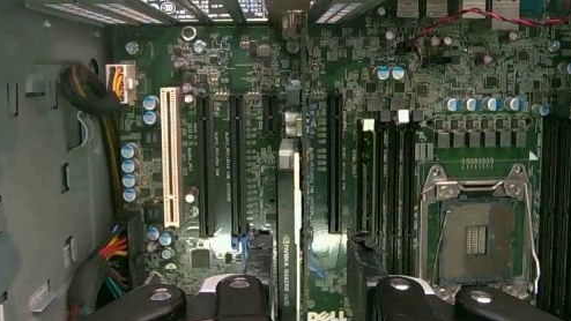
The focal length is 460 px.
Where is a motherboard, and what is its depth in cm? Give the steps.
Position in the image: (385, 129)
Opposite edges: (125, 210), (545, 169)
Span in the image = √((545 - 125)² + (210 - 169)²) = 422 px
Physical span ≈ 27.7 cm
Distance = focal length · physical span / span in the image = 460 · 27.7 / 422 = 30.2 cm
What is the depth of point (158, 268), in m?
0.29
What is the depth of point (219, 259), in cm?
29.5
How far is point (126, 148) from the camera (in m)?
0.28
